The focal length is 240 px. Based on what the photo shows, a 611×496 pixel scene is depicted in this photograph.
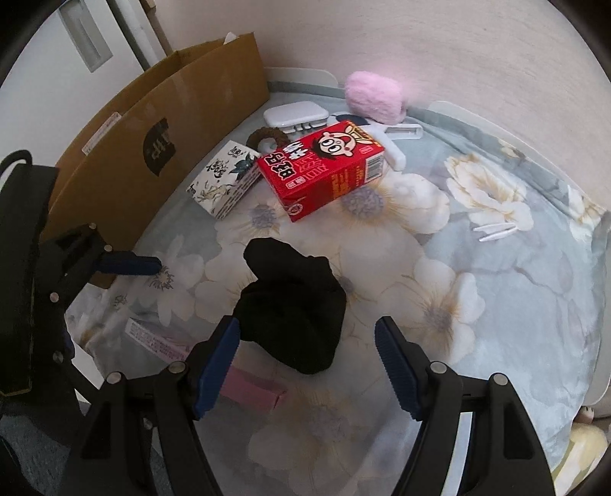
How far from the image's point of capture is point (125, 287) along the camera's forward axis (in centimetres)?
17.7

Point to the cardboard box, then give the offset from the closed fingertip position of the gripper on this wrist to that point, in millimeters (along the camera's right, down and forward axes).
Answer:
[164, 126], offset (-131, -159, 35)

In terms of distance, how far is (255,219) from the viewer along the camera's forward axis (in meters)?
0.176

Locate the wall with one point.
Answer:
(420, 45)

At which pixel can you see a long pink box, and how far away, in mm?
(244,385), 127 mm

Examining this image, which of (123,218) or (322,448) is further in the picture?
(123,218)

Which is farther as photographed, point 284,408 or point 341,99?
point 341,99

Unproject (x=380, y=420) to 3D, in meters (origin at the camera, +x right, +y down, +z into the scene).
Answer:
(0.044, 0.094, 0.107)

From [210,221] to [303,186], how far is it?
8.8cm

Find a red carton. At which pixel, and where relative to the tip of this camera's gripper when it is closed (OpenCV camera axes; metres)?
[320, 168], offset (0.010, -0.096, 0.019)

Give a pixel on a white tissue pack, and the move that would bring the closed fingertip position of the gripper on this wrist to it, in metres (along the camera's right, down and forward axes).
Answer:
(225, 183), offset (-0.065, -0.097, 0.048)

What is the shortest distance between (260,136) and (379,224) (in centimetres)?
13.2

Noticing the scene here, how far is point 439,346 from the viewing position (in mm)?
117

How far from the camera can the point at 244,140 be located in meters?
0.218

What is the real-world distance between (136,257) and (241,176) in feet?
0.364

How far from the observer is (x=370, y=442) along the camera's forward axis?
0.334 ft

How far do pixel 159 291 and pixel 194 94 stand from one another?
0.610 ft

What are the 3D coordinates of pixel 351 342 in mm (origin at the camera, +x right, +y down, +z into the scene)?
(27, 49, 130)

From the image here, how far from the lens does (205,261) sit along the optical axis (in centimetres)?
17.0

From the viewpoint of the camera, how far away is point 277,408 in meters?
0.120

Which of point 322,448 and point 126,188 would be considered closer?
point 322,448

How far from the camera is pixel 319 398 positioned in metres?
0.119

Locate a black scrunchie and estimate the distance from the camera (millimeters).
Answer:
[294, 305], 125 millimeters
